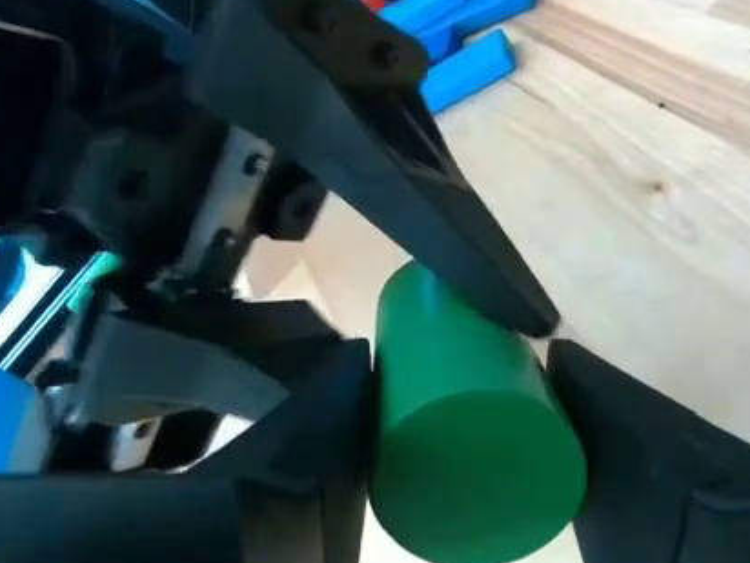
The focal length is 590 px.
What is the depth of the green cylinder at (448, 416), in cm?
8.2
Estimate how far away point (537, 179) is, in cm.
28.1
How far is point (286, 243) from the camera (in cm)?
39.3
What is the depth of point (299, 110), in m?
0.11
